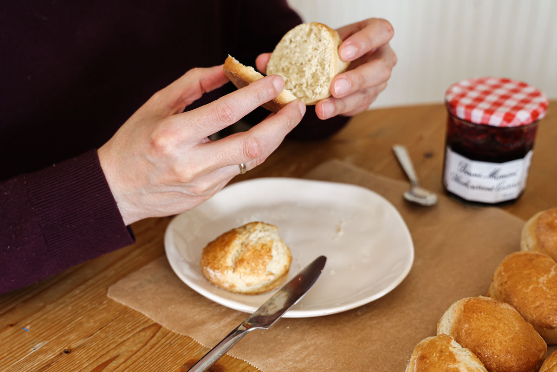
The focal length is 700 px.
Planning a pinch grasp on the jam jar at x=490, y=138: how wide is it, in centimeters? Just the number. 7.1
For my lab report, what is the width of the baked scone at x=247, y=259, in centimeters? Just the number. 6.5
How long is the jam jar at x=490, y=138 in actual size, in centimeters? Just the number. 10.3
